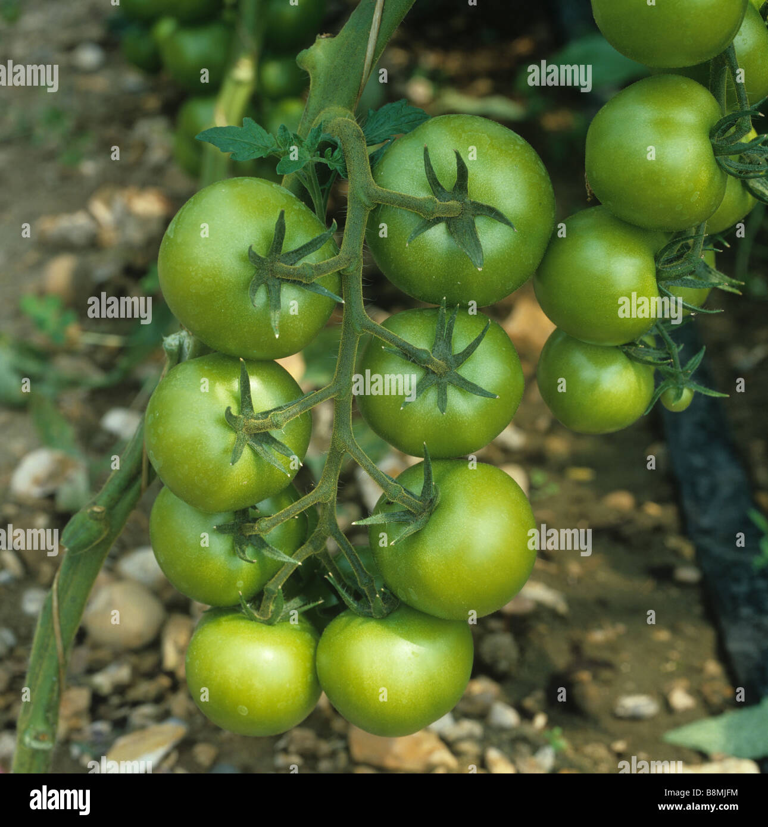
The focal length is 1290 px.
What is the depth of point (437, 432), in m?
0.475
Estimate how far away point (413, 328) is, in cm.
47.0
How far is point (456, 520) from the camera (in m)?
0.471
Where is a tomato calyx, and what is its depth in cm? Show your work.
Location: (467, 214)
Edge pixels: (425, 144), (481, 269)
Size in the image = sqrt((481 - 425)^2 + (269 - 144)^2) = 137 px
Actual size: about 4.8 cm
Depth = focal length * actual size / size in the image = 1290 * 4.8 / 137 = 45.2 cm
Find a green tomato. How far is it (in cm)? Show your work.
Location: (490, 186)
Edge pixels: (430, 302), (495, 123)
Size in the image = sqrt((495 - 430)^2 + (302 - 123)^2) = 190 px
Actual size: about 6.8 cm
Depth = focal length * actual size / size in the image = 1290 * 6.8 / 190 = 46.2 cm
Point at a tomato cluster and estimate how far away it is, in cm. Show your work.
Location: (409, 417)
Edge pixels: (294, 723), (397, 140)
Size in the image = sqrt((397 - 294)^2 + (723 - 140)^2) = 592 px
Actual size: about 21.8 cm
Depth = focal length * actual size / size in the image = 1290 * 21.8 / 592 = 47.5 cm
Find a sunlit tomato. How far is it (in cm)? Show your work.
Location: (212, 439)
Edge pixels: (178, 365), (258, 502)
Size in the image = sqrt((258 - 178)^2 + (502 - 365)^2) = 159 px
Actual size: about 5.8 cm
Depth = focal length * actual size / size in the image = 1290 * 5.8 / 159 = 47.1 cm
